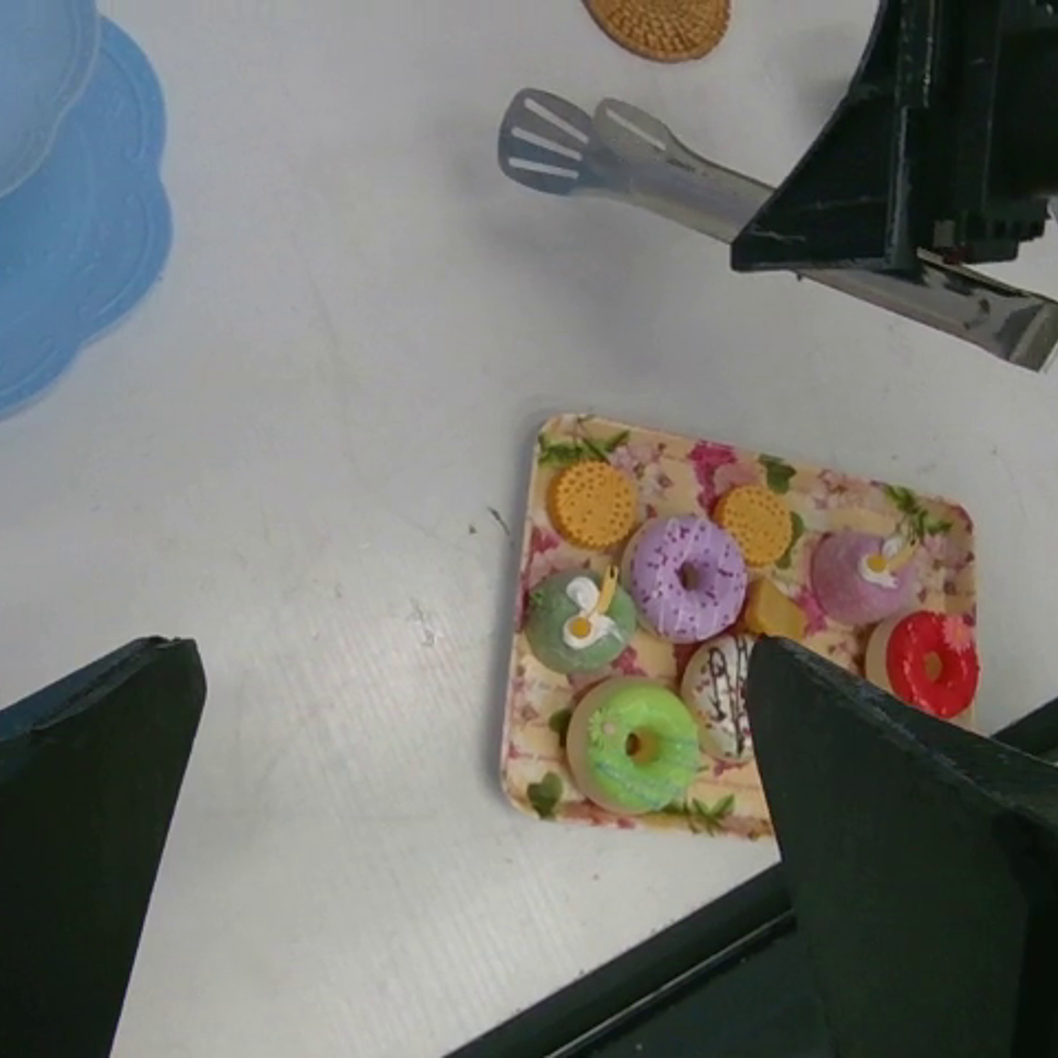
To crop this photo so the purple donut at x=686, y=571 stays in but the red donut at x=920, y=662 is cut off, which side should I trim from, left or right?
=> right
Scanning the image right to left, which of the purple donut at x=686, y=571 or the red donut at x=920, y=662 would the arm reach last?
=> the purple donut
